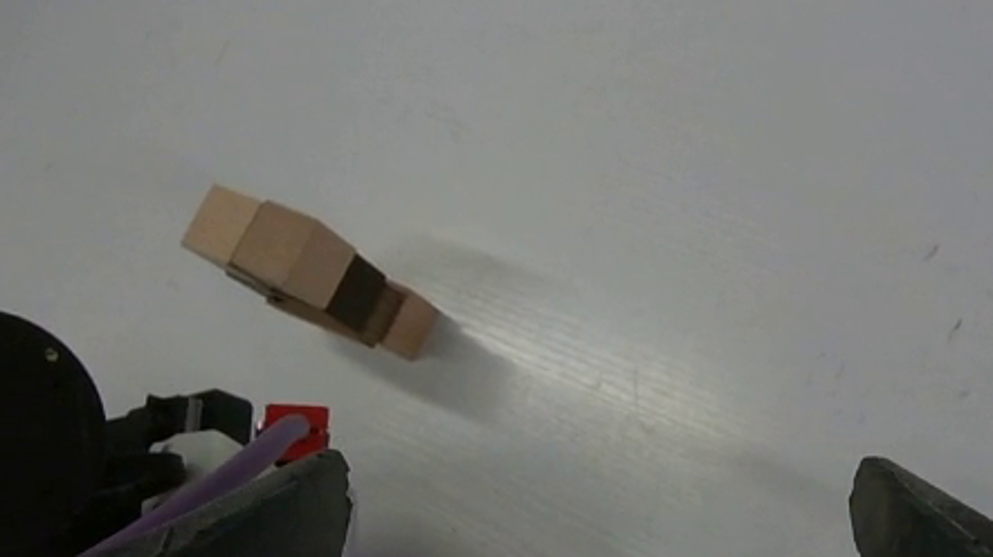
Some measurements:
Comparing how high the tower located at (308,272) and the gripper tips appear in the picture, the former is higher.
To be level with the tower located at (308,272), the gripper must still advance 176 millimeters.
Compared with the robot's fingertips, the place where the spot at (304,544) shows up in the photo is lower.
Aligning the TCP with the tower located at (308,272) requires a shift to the left.
